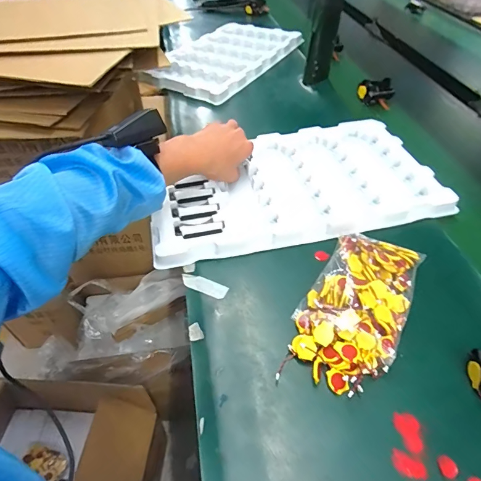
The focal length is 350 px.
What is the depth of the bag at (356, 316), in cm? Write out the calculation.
Opposite edges: (379, 240), (332, 392)
Physical size ≈ 18.2 cm
Size in the image = sqrt((379 - 332)^2 + (392 - 240)^2) = 159 px
Depth = focal length * physical size / size in the image = 350 * 18.2 / 159 = 40.1 cm
